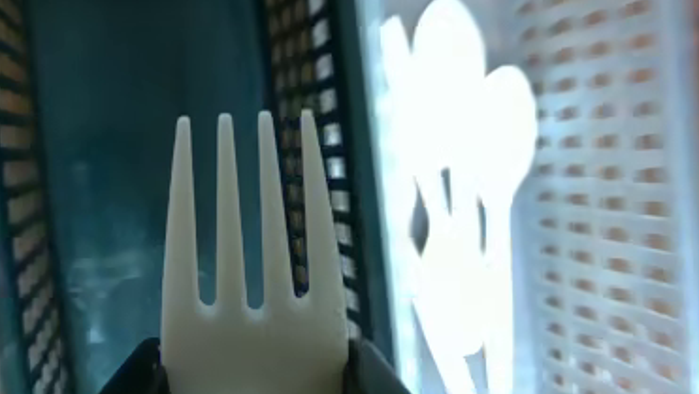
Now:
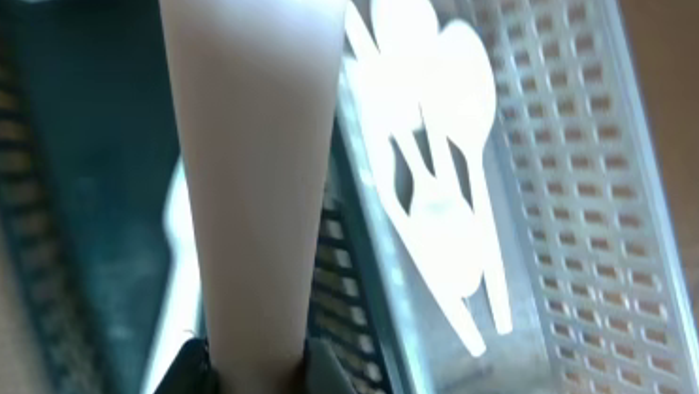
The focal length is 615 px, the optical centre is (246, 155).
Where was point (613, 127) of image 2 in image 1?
[659, 202]
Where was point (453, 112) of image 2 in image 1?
[483, 161]
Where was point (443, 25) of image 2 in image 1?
[491, 68]
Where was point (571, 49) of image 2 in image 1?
[628, 111]
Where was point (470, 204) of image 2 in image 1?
[484, 256]
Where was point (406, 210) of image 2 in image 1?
[418, 252]
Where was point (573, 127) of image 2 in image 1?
[613, 195]
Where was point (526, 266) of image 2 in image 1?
[532, 332]
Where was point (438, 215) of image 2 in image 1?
[451, 262]
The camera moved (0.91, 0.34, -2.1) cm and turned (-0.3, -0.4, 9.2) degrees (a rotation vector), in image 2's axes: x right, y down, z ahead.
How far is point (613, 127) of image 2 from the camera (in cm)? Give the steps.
Match in image 1: (659, 202)
Lens distortion: small
Corrected for the turn = (659, 202) rotated by (0.3, 0.4, -9.2) degrees = (667, 132)
Disparity in x = 667 − 613 = 54 px
Pixels from centre = 667 − 246 = 421 px
Depth = (focal length × move right − pixels from centre × move ahead) / disparity = (615 × 0.91 − 421 × (-2.1)) / 54 = (559.65 − (-884.1)) / 54 = 1443.75 / 54 = 26.7 cm
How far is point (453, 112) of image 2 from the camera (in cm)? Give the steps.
Match in image 1: (483, 161)
Lens distortion: small
Corrected for the turn = (483, 161) rotated by (0.3, 0.4, -9.2) degrees = (486, 119)
Disparity in x = 486 − 453 = 33 px
Pixels from centre = 486 − 246 = 240 px
Depth = (focal length × move right − pixels from centre × move ahead) / disparity = (615 × 0.91 − 240 × (-2.1)) / 33 = (559.65 − (-504)) / 33 = 1063.65 / 33 = 32.2 cm
